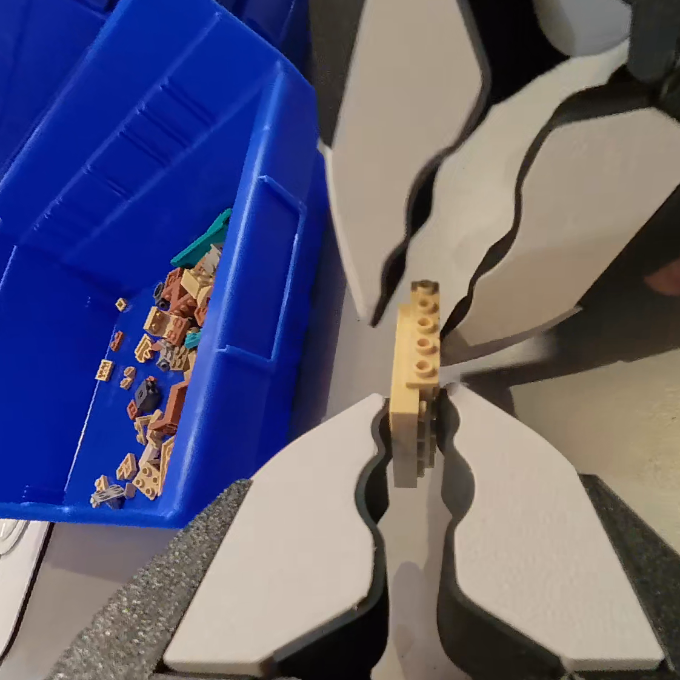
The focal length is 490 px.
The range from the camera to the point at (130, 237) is 38.3 centimetres.
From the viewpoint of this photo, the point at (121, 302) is 45.2 centimetres away.
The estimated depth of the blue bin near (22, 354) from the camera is 40.5 centimetres.
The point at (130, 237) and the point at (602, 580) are 37.9 centimetres apart.
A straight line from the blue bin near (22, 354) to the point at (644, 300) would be 41.8 centimetres long.
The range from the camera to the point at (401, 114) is 11.1 centimetres.
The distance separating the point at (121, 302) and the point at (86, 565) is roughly 21.7 centimetres.
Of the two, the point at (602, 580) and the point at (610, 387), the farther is the point at (610, 387).
